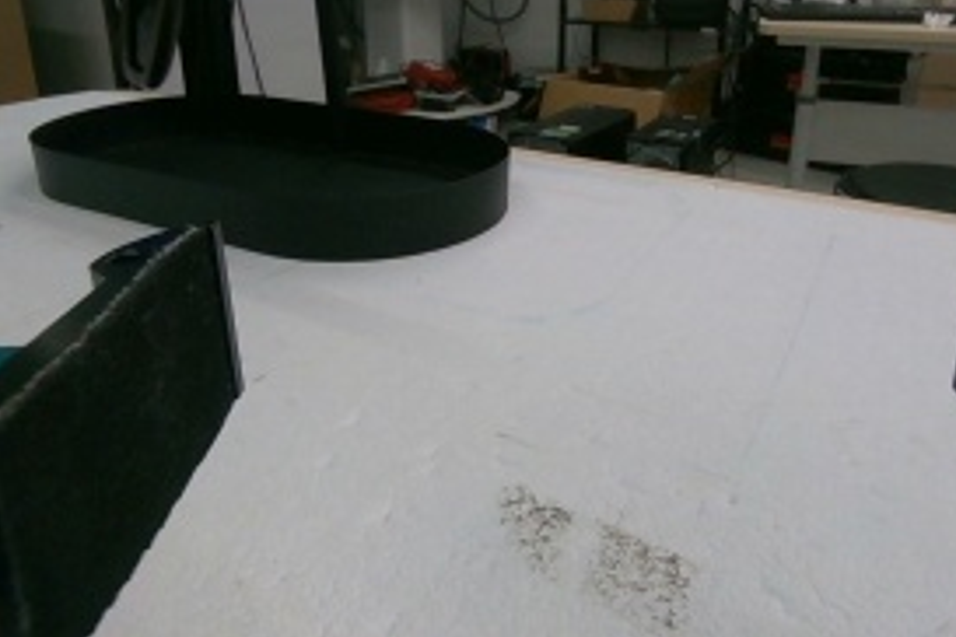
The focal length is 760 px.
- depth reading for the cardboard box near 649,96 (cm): 246.5
